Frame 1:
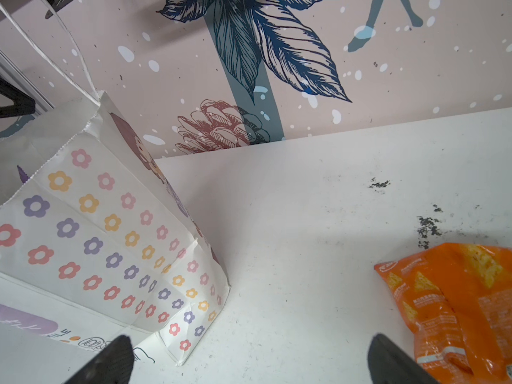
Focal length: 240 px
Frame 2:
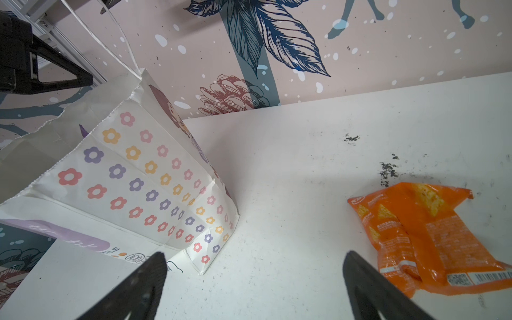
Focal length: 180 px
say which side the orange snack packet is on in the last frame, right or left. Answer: Right
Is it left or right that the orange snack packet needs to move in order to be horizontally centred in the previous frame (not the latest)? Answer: Left
